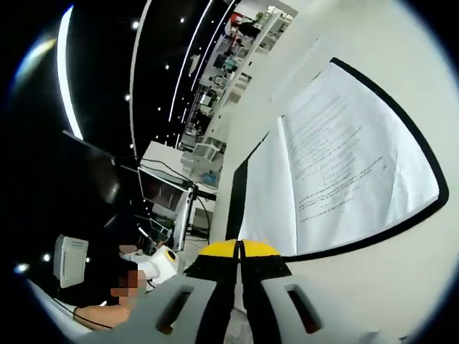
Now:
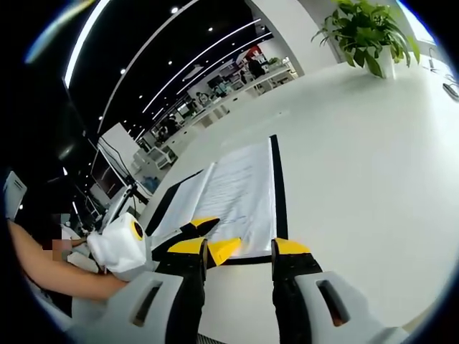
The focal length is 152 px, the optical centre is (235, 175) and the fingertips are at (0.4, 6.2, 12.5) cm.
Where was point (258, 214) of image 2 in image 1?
[399, 146]
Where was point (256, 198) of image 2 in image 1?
[378, 127]
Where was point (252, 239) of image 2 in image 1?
[410, 186]
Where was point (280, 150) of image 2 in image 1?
[357, 69]
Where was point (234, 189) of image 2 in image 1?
[337, 130]
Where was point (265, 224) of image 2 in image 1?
[415, 155]
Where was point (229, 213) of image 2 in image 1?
[352, 165]
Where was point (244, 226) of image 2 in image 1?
[387, 171]
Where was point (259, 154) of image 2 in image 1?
[338, 80]
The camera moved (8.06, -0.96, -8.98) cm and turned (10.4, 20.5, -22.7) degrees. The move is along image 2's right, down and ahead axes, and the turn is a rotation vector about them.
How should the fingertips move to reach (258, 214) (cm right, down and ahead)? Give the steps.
In image 1: (399, 146)
Lens distortion: too large to triangulate
Depth by eye ≈ 21.1 cm
Right of the camera ≈ 3.3 cm
Down from the camera ≈ 5.7 cm
From the fingertips = (right, down, depth) - fingertips = (3.3, 5.7, 21.1) - (0.4, 6.2, 12.5) = (2.9, -0.5, 8.6) cm
If I closed now, would that point be between the fingertips? no
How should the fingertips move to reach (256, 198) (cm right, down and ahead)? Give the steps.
In image 1: (378, 127)
Lens distortion: too large to triangulate
Depth by eye ≈ 24.2 cm
Right of the camera = (x - centre x) * depth / focal length = (256 - 235) * 24.2 / 152 = 3.3 cm
Down from the camera = (y - centre y) * depth / focal length = (198 - 175) * 24.2 / 152 = 3.7 cm
From the fingertips = (right, down, depth) - fingertips = (3.3, 3.7, 24.2) - (0.4, 6.2, 12.5) = (2.9, -2.5, 11.7) cm
If I closed now, would that point be between the fingertips? no
